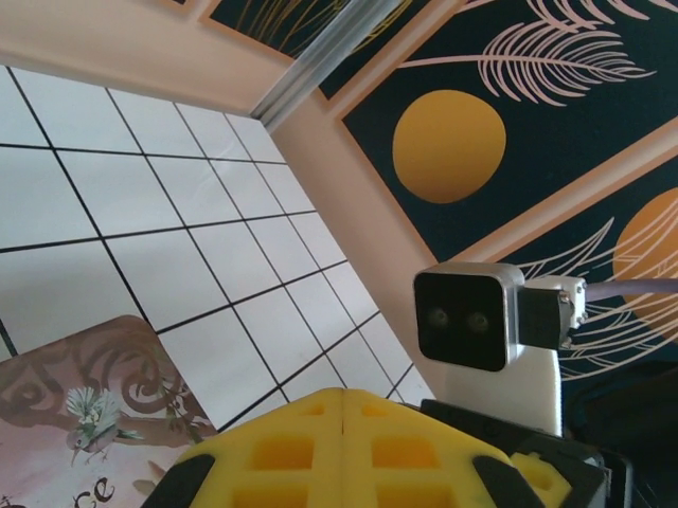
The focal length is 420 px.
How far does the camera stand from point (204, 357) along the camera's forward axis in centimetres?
38.8

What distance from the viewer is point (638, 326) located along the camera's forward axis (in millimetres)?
588

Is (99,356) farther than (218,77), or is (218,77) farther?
(218,77)

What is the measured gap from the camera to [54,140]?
15.42 inches

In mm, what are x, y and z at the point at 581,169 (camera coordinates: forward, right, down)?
(590, 347, -123)

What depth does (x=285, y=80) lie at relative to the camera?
0.742 meters

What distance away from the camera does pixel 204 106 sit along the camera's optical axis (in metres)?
0.638

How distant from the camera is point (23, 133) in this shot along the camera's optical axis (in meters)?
0.371

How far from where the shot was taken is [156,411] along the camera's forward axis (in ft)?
0.782

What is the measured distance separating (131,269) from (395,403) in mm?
359

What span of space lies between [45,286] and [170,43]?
370 mm

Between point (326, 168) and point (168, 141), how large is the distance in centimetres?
31.2

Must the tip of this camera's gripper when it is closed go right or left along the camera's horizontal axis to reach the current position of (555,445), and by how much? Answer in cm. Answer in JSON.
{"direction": "right", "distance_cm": 7.5}

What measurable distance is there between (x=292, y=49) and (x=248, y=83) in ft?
0.303

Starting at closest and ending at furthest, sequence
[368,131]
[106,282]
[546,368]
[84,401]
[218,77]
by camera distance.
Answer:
1. [546,368]
2. [84,401]
3. [106,282]
4. [218,77]
5. [368,131]

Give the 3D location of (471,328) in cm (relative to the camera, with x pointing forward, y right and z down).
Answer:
(16.9, 5.5, 2.9)

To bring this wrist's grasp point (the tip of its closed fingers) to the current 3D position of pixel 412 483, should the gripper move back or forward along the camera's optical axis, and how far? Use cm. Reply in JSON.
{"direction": "back", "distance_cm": 3.5}

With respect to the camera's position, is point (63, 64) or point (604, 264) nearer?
point (63, 64)

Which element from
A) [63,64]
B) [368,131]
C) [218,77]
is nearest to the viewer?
[63,64]

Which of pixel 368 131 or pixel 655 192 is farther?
pixel 368 131

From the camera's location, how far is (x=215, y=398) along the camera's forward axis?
0.372m

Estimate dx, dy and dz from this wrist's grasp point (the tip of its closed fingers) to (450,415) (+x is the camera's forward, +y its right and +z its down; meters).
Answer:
(0.083, 0.047, 0.033)

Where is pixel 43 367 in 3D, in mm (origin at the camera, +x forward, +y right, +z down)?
(208, -147, 56)

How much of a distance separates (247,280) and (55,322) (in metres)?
0.212

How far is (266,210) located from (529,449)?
0.505 meters

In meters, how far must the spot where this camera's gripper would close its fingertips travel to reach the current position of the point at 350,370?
0.464

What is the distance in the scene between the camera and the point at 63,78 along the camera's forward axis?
443mm
